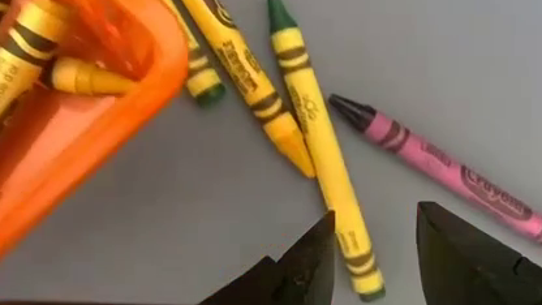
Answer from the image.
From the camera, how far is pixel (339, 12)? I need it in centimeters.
about 12.4 cm
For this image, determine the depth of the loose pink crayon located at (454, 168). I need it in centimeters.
about 12.4 cm
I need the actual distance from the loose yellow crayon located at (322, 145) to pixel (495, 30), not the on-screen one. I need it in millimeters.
about 71 mm
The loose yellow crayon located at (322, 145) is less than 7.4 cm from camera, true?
no
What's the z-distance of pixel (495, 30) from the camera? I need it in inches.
about 5.1 in
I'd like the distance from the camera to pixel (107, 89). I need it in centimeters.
about 10.6 cm
